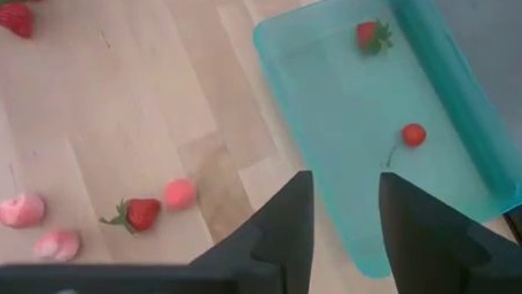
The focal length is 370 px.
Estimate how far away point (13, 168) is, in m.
0.358
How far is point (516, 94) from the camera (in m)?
1.414
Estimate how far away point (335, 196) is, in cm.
38.6
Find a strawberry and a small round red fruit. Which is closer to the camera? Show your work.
Strawberry: pixel (139, 210), depth ≈ 34.1 cm
Small round red fruit: pixel (414, 133), depth ≈ 39.7 cm
Compare the depths: 34.1 < 39.7
Closer to the camera: strawberry
